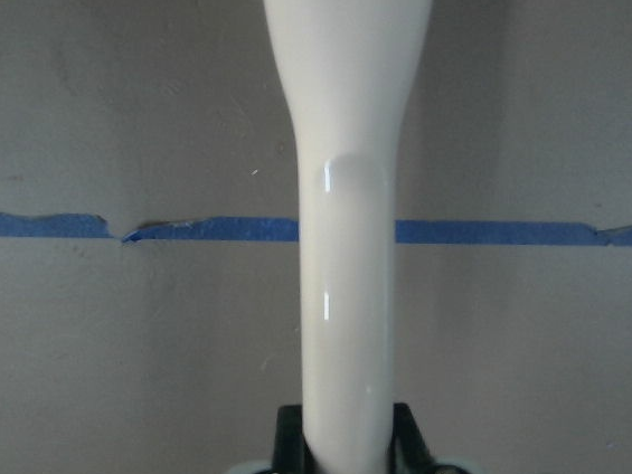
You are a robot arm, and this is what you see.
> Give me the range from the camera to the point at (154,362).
22.2 cm
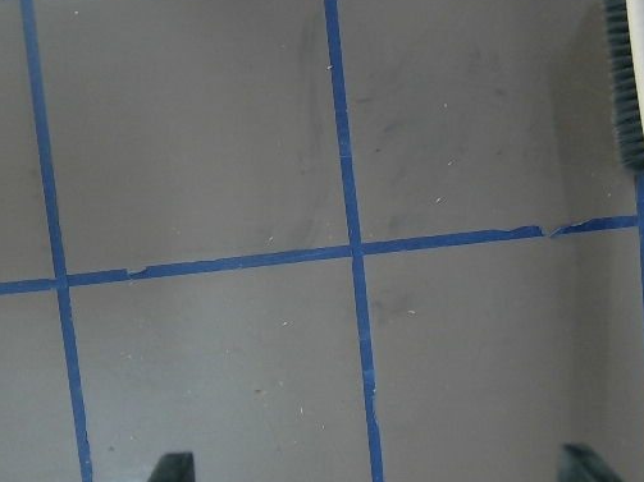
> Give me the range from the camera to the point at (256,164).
48.4 cm
